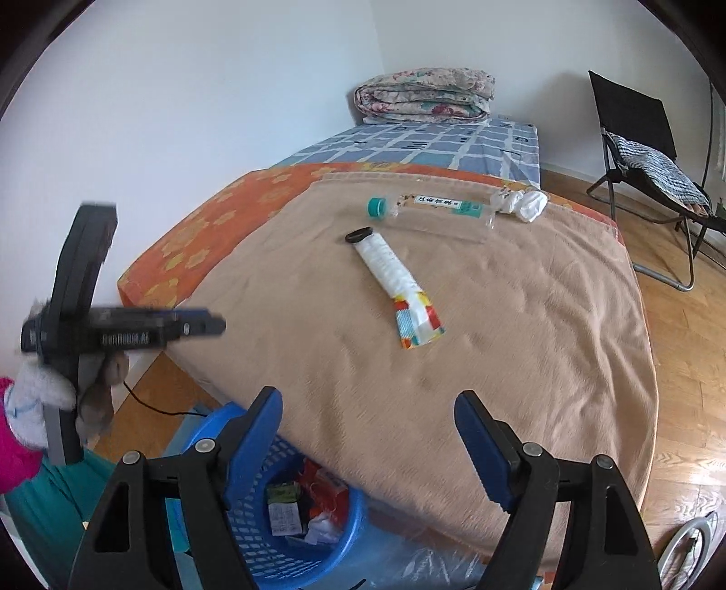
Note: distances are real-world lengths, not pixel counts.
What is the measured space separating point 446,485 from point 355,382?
0.127m

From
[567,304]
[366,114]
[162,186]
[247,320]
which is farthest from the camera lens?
[366,114]

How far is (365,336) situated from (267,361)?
11.2 centimetres

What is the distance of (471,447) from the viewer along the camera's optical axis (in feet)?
0.284

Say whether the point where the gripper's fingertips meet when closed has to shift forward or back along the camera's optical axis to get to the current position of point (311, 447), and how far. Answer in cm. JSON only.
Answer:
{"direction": "forward", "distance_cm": 10.0}

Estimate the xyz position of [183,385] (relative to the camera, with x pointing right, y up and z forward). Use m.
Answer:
(-0.554, -0.212, 0.700)

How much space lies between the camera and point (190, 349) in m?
0.331

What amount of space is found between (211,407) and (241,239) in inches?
17.63

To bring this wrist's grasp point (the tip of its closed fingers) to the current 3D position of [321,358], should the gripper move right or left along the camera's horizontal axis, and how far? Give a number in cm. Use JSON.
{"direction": "left", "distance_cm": 4.6}

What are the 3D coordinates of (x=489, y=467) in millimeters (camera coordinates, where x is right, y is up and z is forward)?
(38, -47, 71)

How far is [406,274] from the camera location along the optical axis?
1.061ft

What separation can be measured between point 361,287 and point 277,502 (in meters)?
0.416

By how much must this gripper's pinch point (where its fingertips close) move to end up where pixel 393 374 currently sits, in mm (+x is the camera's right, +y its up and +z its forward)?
(25, -19, 129)

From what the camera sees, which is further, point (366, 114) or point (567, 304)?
point (366, 114)

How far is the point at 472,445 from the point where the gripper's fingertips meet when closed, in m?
0.058

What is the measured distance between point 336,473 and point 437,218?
0.328 meters

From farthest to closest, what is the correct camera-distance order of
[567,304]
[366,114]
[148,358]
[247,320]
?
[366,114] > [148,358] > [247,320] > [567,304]

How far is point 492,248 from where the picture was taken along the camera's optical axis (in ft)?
1.152

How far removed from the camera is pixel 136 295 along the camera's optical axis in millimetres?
497

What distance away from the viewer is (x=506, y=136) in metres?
0.925

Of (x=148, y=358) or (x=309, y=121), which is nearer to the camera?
(x=148, y=358)

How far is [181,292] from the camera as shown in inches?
17.34

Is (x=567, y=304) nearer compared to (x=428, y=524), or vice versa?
(x=428, y=524)

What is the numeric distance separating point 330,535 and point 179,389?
2.058 feet

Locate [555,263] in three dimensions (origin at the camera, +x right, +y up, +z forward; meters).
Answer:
(0.260, 0.070, 0.314)

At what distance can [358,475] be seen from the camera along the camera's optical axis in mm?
207

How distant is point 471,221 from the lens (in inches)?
13.14
